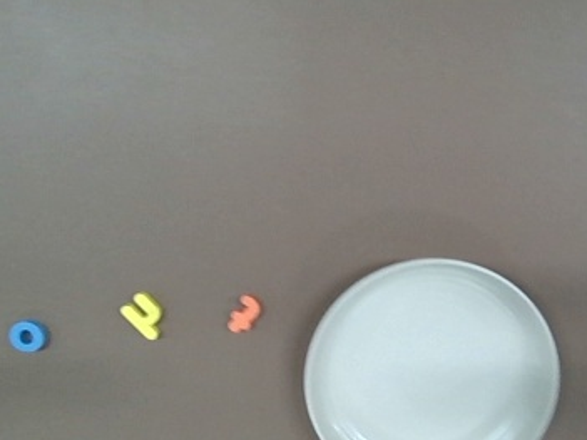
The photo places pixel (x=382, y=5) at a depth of 47.9 cm.
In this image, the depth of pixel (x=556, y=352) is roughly 46.9 cm.
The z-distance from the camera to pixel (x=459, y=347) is 49.9 cm.
